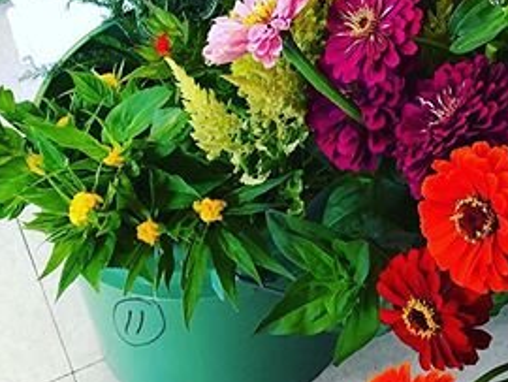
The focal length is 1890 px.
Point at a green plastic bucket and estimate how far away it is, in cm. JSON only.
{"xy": [200, 349], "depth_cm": 187.1}
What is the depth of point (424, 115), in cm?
153.6
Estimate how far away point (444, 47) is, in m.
1.584
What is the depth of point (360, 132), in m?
1.563
